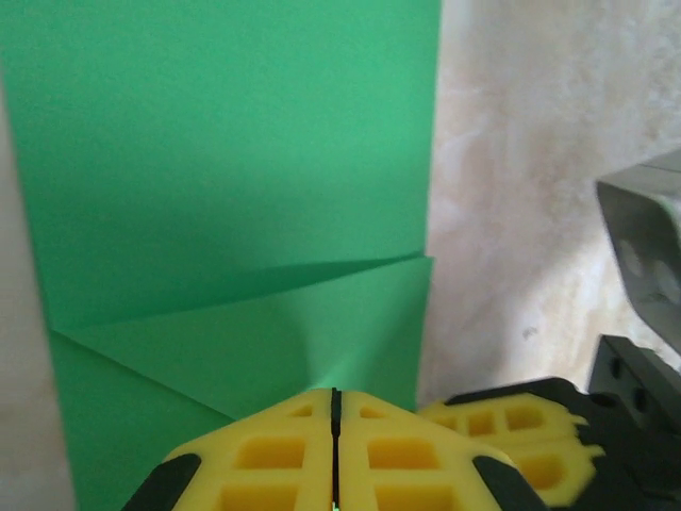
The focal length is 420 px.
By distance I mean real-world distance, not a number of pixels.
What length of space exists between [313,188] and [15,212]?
0.185 ft

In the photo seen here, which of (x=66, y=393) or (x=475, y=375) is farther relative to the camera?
(x=475, y=375)

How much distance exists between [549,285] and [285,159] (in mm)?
156

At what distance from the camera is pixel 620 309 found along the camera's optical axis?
278mm

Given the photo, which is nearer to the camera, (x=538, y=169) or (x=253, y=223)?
(x=253, y=223)

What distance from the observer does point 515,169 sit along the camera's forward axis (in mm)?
154

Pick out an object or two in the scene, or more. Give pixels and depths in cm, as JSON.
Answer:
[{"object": "paper", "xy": [234, 161], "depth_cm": 8.4}]

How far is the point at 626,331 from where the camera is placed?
298 millimetres

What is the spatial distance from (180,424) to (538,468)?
0.086 meters

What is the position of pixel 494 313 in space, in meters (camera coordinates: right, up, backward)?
(0.064, -0.022, -0.165)

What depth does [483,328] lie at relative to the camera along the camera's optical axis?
0.531 ft

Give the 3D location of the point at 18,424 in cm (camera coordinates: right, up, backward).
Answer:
(-5.2, -2.7, -6.8)

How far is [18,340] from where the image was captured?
66 millimetres

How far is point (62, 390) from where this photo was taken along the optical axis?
0.235 feet

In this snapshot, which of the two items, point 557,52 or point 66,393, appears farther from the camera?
point 557,52

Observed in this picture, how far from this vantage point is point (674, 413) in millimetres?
106

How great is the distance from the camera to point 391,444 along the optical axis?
0.072 meters
